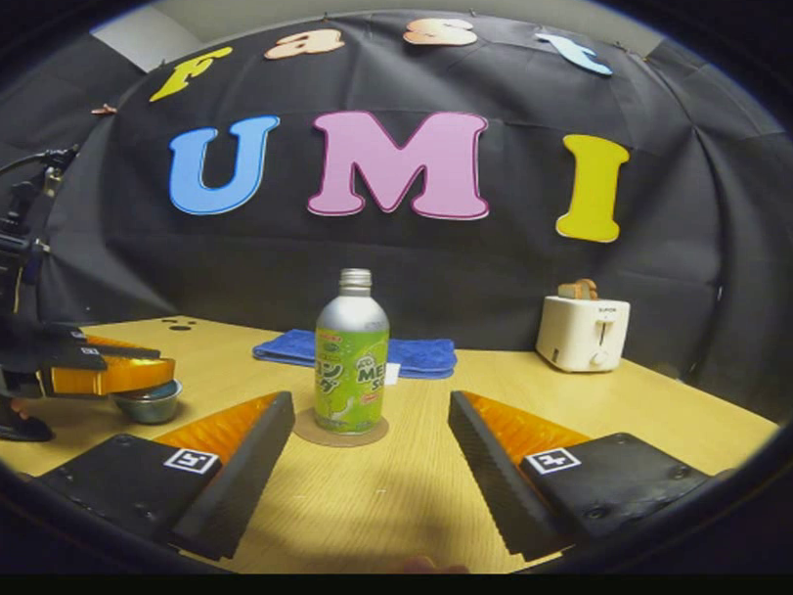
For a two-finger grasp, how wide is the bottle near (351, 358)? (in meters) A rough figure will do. 0.06
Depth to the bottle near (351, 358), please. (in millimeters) 250
